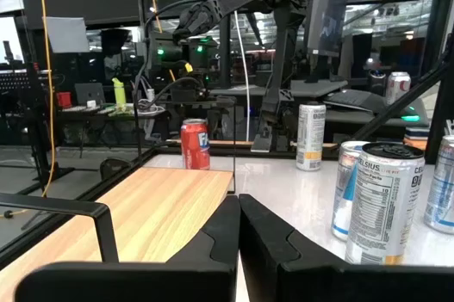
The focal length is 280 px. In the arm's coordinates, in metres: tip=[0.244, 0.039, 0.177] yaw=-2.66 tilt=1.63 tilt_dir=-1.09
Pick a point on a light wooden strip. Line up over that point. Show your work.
Light wooden strip: at (164, 202)
Where the gripper would land: below the picture
Gap right in the picture ~ -0.082 m
Gap up in the picture ~ 0.291 m
Picture right, in the arm's axes = (cos(yaw), sin(yaw)) = (cos(-2.66), sin(-2.66)) = (-0.886, -0.463)
Picture up, in the arm's axes = (-sin(yaw), cos(yaw)) = (0.463, -0.886)
Move = gap right * picture right + gap up * picture up = -0.082 * (-0.886, -0.463) + 0.291 * (0.463, -0.886) = (0.207, -0.220) m
Target = tip + move = (0.244, 0.039) + (0.207, -0.220) = (0.451, -0.181) m
Length of the move = sqrt(0.207**2 + (-0.220)**2) = 0.302 m
Lined up before the move (within 0.02 m)? 0.302 >= 0.02, so no
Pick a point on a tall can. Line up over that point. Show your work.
Tall can: at (391, 163)
Where the gripper would land: below the picture
Gap right in the picture ~ 0.157 m
Gap up in the picture ~ 0.143 m
Picture right, in the arm's axes = (cos(yaw), sin(yaw)) = (cos(-2.66), sin(-2.66)) = (-0.886, -0.463)
Picture up, in the arm's axes = (-sin(yaw), cos(yaw)) = (0.463, -0.886)
Move = gap right * picture right + gap up * picture up = 0.157 * (-0.886, -0.463) + 0.143 * (0.463, -0.886) = (-0.073, -0.199) m
Target = tip + move = (0.244, 0.039) + (-0.073, -0.199) = (0.171, -0.160) m
Length of the move = sqrt((-0.073)**2 + (-0.199)**2) = 0.212 m
Lined up before the move (within 0.02 m)? 0.212 >= 0.02, so no
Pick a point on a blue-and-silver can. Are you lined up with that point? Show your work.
Blue-and-silver can: at (351, 147)
Where the gripper would land: below the picture
Gap right in the picture ~ 0.178 m
Gap up in the picture ~ 0.261 m
Picture right, in the arm's axes = (cos(yaw), sin(yaw)) = (cos(-2.66), sin(-2.66)) = (-0.886, -0.463)
Picture up, in the arm's axes = (-sin(yaw), cos(yaw)) = (0.463, -0.886)
Move = gap right * picture right + gap up * picture up = 0.178 * (-0.886, -0.463) + 0.261 * (0.463, -0.886) = (-0.037, -0.314) m
Target = tip + move = (0.244, 0.039) + (-0.037, -0.314) = (0.207, -0.275) m
Length of the move = sqrt((-0.037)**2 + (-0.314)**2) = 0.316 m
Lined up (within 0.02 m)? 0.316 >= 0.02, so no
